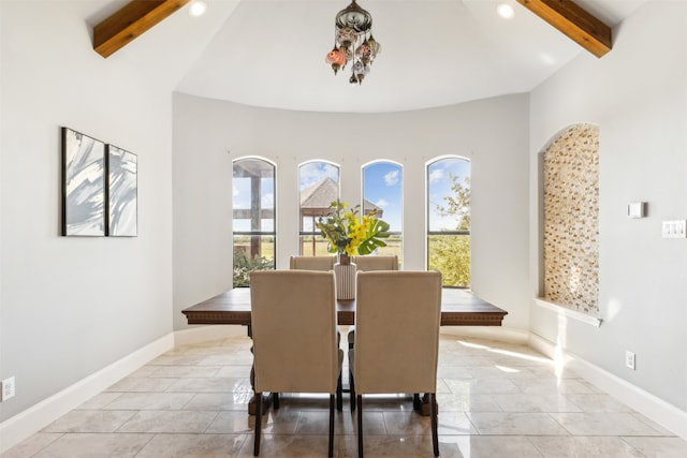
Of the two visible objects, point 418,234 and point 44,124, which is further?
point 418,234

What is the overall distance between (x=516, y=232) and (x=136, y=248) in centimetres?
388

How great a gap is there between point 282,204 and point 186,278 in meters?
1.39

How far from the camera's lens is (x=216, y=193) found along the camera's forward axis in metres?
4.52

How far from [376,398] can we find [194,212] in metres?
2.82

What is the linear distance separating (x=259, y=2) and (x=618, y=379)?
13.8 feet

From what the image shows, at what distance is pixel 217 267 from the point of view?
14.8 feet

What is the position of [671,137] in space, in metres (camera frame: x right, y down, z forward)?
(2.05, -0.57, 2.45)

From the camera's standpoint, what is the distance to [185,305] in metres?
4.30

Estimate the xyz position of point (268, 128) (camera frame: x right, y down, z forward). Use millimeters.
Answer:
(-911, -1233, 4785)

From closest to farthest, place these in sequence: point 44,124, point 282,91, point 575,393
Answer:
1. point 44,124
2. point 575,393
3. point 282,91

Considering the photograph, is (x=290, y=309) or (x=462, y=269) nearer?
(x=290, y=309)

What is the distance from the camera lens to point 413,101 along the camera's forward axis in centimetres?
466

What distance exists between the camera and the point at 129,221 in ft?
11.1

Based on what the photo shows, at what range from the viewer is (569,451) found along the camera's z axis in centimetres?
216

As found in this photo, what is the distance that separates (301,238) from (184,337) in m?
1.74

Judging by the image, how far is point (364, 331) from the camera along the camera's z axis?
2070mm

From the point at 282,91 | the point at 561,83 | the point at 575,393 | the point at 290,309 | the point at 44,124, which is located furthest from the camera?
the point at 282,91

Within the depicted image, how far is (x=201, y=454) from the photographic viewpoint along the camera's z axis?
214 cm

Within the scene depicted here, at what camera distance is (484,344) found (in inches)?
168

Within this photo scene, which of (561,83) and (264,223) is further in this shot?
(264,223)

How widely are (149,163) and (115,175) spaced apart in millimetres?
649

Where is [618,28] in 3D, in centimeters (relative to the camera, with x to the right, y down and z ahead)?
(205, -150, 292)
